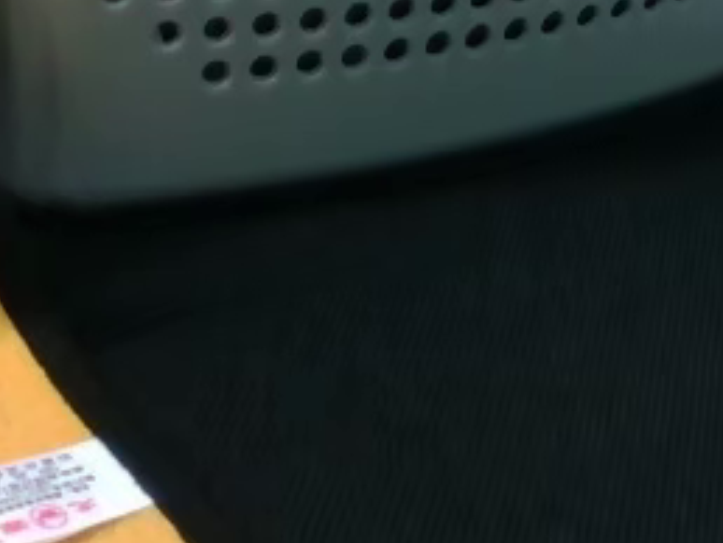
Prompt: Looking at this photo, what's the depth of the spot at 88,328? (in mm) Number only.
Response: 341

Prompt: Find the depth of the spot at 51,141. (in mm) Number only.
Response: 360

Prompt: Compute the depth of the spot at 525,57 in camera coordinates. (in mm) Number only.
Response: 389

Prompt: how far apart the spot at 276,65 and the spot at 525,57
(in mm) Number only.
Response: 60

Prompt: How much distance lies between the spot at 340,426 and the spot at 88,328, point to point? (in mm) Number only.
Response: 55

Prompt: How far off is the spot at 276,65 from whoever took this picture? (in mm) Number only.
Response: 367

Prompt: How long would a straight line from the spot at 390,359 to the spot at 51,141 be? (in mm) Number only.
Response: 83

